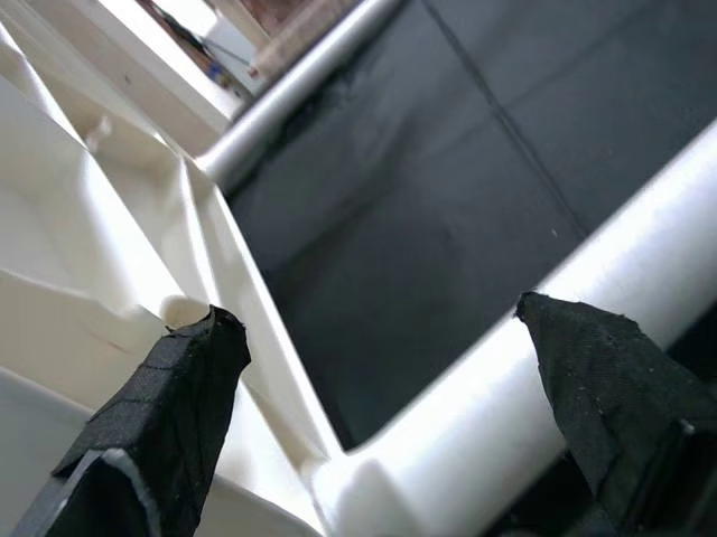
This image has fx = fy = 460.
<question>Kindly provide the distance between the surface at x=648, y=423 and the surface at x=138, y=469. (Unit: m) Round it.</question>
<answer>0.07 meters</answer>
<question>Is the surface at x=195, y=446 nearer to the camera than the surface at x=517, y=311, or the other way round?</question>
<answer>the surface at x=195, y=446</answer>
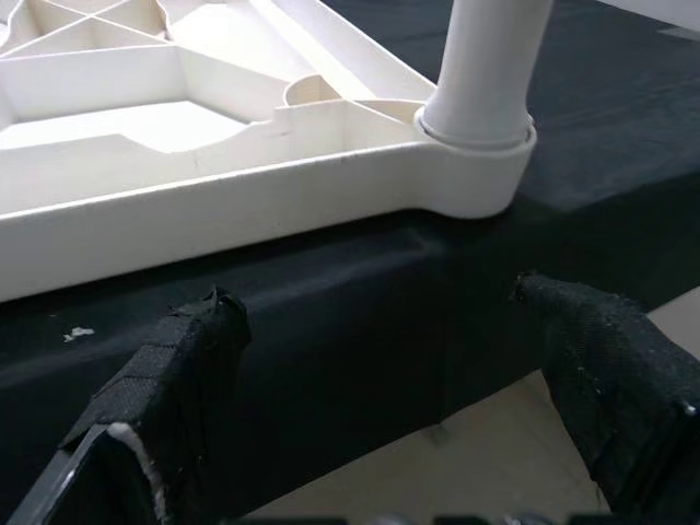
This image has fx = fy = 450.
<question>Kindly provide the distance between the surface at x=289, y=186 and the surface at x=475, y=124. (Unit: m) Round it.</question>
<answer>0.08 meters</answer>
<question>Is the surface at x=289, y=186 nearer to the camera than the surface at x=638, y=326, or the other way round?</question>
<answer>the surface at x=638, y=326</answer>
